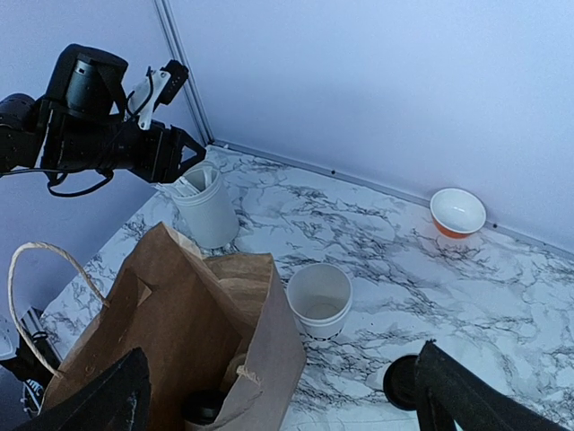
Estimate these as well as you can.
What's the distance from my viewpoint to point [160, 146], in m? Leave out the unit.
0.326
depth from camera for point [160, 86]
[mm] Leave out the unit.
315
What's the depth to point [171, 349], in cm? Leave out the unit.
30.4
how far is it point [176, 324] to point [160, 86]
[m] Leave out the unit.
0.265
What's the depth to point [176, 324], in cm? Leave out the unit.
30.7
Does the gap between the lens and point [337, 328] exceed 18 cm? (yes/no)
Yes.
